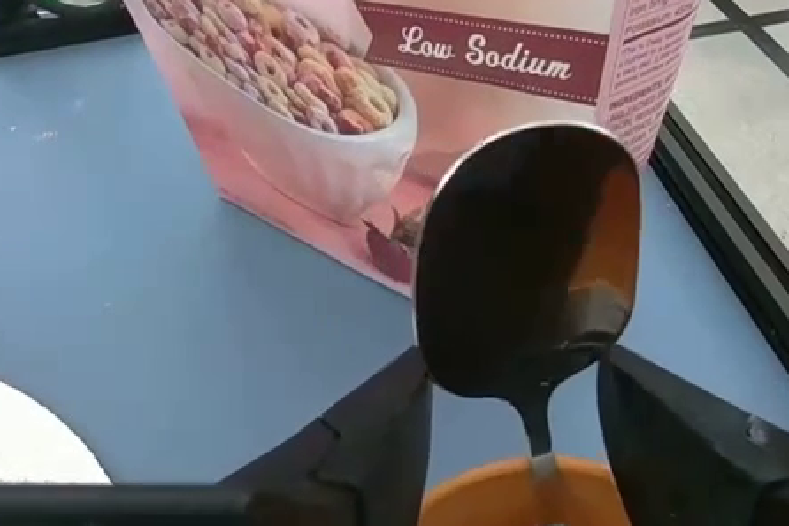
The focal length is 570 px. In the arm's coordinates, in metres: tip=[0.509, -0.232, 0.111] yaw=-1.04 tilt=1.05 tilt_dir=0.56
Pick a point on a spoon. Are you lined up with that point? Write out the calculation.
Spoon: pixel (529, 275)
Going straight down, the gripper lands at: (509, 365)
Error right in the picture ≈ 0.004 m
Error up in the picture ≈ 0.010 m
Picture right, in the arm's axes = (cos(yaw), sin(yaw)) = (cos(-1.04), sin(-1.04)) = (0.506, -0.862)
Picture up, in the arm's axes = (-sin(yaw), cos(yaw)) = (0.862, 0.506)
Move = error right · picture right + error up · picture up = 0.004 · (0.506, -0.862) + 0.010 · (0.862, 0.506) = (0.011, 0.002) m
Target = tip + move = (0.509, -0.232) + (0.011, 0.002) = (0.520, -0.230) m
Length of the move = √(0.011² + 0.002²) = 0.011 m
Lined up (within 0.02 m)? 0.011 < 0.02, so yes
